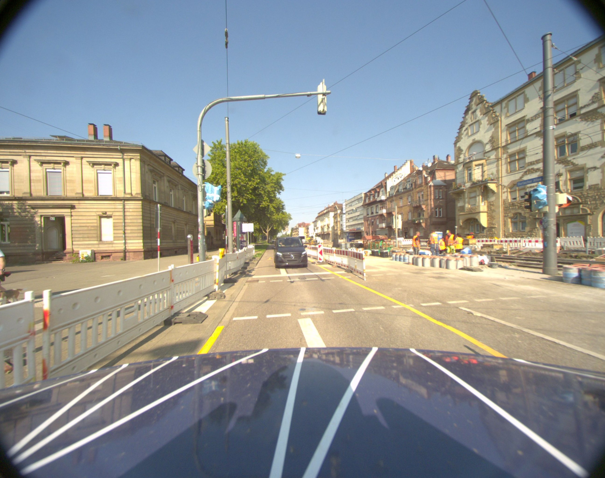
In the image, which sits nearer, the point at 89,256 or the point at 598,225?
the point at 89,256

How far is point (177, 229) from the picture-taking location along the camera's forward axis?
83.8 feet

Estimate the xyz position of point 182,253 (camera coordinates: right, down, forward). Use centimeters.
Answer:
(-1477, 152, 2587)

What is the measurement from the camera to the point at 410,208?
45.3 m

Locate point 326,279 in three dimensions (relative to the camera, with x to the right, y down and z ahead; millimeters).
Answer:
(991, 1642, 9237)

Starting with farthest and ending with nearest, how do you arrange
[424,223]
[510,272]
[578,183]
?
[424,223] → [578,183] → [510,272]

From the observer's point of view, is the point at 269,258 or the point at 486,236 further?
the point at 486,236

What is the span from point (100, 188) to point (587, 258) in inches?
1369

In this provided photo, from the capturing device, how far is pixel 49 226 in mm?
17757

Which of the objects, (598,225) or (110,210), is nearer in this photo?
(110,210)

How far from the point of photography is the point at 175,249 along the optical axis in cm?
2445

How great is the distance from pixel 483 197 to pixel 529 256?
56.9 ft

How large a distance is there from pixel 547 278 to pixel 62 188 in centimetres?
3079

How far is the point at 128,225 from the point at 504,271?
25561mm

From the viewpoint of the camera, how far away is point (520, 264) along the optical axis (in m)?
13.1

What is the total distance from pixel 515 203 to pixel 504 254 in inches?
566

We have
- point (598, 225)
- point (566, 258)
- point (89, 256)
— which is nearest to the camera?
point (566, 258)

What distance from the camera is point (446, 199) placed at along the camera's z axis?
129 ft

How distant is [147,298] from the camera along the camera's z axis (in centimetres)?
349

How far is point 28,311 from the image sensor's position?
529cm

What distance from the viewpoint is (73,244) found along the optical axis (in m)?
17.6

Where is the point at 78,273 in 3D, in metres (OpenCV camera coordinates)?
(-12.82, 1.83, 12.08)

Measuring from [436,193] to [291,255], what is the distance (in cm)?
3839
